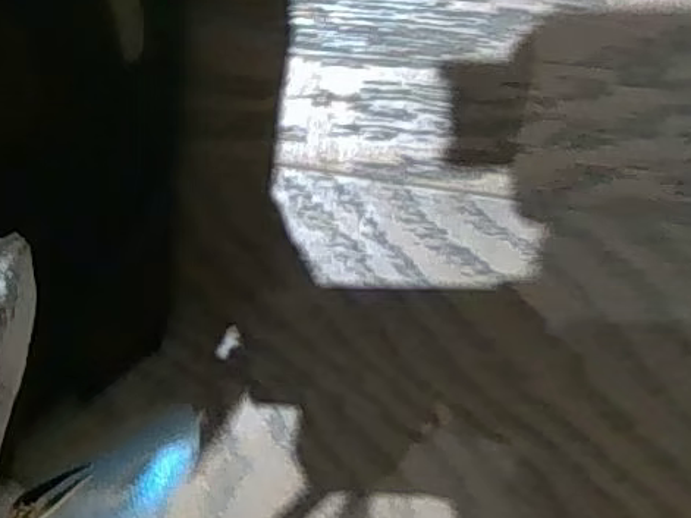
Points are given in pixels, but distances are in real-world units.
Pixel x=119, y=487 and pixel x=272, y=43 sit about 133mm from each other.
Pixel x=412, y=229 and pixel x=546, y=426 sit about 66mm from each other.
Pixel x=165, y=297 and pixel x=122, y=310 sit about 12mm from each other.
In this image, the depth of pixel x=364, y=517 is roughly 268mm.
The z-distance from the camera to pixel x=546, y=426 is 264mm.
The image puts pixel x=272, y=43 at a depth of 256mm.
